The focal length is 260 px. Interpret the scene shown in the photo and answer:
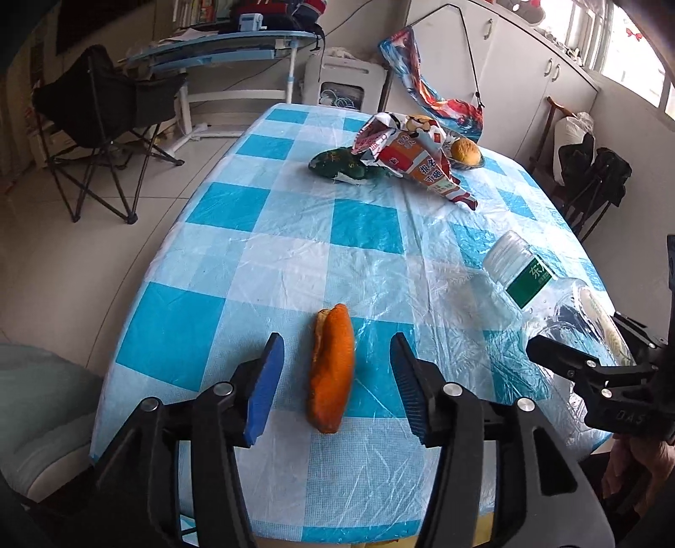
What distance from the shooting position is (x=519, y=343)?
14.7cm

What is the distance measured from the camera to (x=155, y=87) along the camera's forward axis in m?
0.528

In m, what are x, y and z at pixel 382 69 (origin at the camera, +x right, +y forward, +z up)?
(0.203, 0.865, 0.894)

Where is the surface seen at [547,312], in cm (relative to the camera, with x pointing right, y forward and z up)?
(18.5, 17.0, -3.4)

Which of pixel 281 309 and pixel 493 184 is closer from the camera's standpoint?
pixel 281 309

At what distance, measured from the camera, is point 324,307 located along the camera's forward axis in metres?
0.146

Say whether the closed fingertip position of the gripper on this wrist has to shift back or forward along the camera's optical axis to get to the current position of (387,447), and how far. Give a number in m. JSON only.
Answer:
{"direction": "back", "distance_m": 0.030}

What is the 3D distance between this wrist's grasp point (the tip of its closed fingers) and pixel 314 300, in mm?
28

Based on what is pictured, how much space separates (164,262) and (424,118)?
21.8cm

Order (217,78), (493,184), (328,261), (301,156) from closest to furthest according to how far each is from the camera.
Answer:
(328,261), (301,156), (493,184), (217,78)

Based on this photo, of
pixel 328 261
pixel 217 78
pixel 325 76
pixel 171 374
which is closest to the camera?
pixel 171 374

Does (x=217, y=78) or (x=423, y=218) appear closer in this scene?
(x=423, y=218)

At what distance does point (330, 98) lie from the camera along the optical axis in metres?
1.014

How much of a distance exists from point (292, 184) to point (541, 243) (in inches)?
11.24

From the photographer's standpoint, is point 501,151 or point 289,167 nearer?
point 289,167

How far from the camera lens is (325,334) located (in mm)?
127

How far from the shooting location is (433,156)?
20.2cm

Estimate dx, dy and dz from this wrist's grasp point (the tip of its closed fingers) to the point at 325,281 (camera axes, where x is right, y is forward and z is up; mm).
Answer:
(-6, 27, 30)

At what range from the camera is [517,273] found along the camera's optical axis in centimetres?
14.1

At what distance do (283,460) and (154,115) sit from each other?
1.019 m

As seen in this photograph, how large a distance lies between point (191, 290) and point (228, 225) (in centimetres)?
5.9

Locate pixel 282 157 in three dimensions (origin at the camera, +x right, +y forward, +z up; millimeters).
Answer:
(-55, 247, 121)

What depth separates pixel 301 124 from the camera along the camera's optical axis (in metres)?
0.312

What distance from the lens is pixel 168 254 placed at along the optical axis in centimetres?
14.8

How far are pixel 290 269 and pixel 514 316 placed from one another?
168mm

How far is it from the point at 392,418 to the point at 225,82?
1.581 m

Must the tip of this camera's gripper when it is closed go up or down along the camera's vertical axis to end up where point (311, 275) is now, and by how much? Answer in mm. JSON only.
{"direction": "up", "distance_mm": 33}
